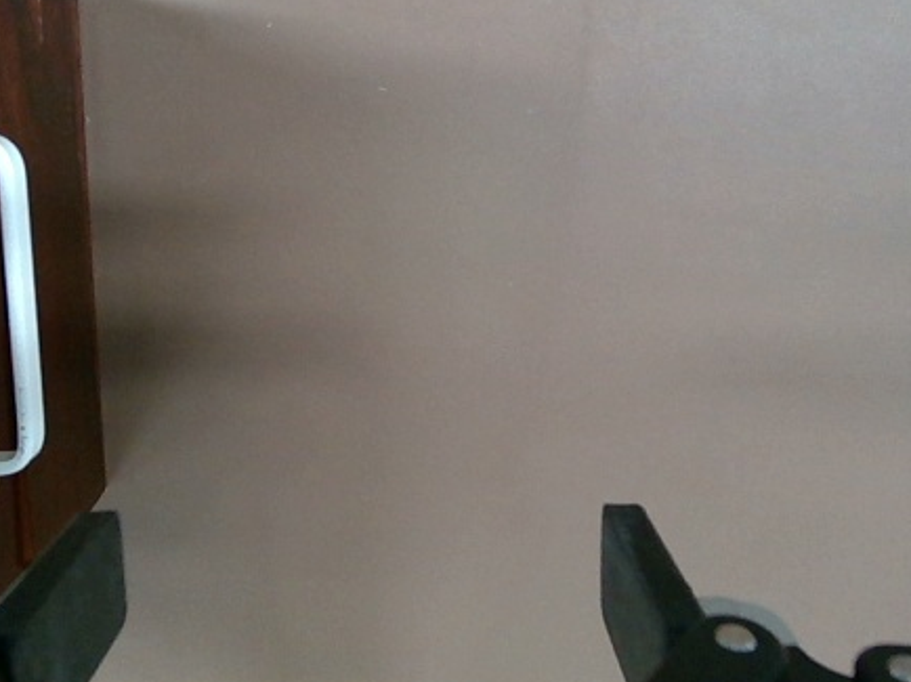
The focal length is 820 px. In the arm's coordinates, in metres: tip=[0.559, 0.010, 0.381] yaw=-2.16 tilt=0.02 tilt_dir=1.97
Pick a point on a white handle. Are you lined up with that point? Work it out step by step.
White handle: pixel (13, 179)
Going straight down, the gripper lands at: (400, 198)
Error right in the picture ≈ -0.177 m
Error up in the picture ≈ 0.033 m
Picture right, in the arm's axes = (cos(yaw), sin(yaw)) = (cos(-2.16), sin(-2.16)) = (-0.556, -0.831)
Picture up, in the arm's axes = (-sin(yaw), cos(yaw)) = (0.831, -0.556)
Move = error right · picture right + error up · picture up = -0.177 · (-0.556, -0.831) + 0.033 · (0.831, -0.556) = (0.126, 0.129) m
New position = tip + move = (0.559, 0.010) + (0.126, 0.129) = (0.685, 0.139) m
Distance to move = √(0.126² + 0.129²) = 0.180 m
Lined up (within 0.02 m)? 0.180 ≥ 0.02, so no
